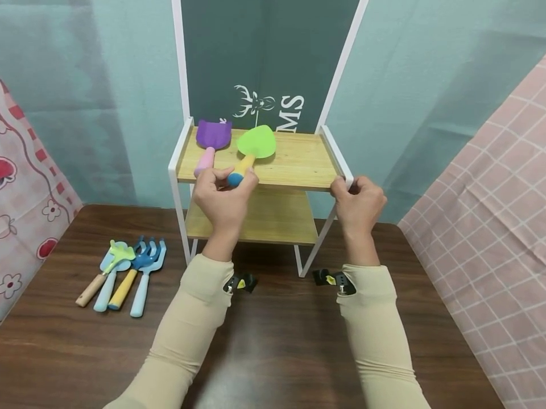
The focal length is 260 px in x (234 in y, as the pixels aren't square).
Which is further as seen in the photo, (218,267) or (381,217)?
(381,217)

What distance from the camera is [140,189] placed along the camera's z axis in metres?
0.730

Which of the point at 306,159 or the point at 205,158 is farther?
the point at 306,159

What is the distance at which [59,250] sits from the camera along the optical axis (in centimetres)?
60.2

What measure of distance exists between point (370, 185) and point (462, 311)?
1.602 feet

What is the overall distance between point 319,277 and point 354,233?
0.104 meters

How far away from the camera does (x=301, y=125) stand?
63.5cm

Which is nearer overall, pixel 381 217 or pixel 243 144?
pixel 243 144

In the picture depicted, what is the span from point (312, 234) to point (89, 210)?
0.657 m

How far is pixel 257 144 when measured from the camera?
47.5cm

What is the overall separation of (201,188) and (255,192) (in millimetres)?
318

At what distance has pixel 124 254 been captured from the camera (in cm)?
60.8

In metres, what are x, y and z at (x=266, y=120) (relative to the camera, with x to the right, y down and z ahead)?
(-0.017, -0.216, 0.608)

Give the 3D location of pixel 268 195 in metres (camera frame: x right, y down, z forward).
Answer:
(-0.013, -0.024, 0.659)

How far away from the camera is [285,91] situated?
0.571 meters

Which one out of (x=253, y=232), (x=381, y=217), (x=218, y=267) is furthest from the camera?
(x=381, y=217)

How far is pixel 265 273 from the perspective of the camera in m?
0.672

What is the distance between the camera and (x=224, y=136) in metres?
0.509

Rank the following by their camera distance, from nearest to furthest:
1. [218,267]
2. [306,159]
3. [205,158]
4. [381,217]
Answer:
[218,267] → [205,158] → [306,159] → [381,217]

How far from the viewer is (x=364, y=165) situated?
0.730 metres

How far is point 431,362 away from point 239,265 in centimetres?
45.3

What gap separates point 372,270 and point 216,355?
14.34 inches

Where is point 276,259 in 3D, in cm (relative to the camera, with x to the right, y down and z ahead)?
(0.6, 16.2, 71.1)
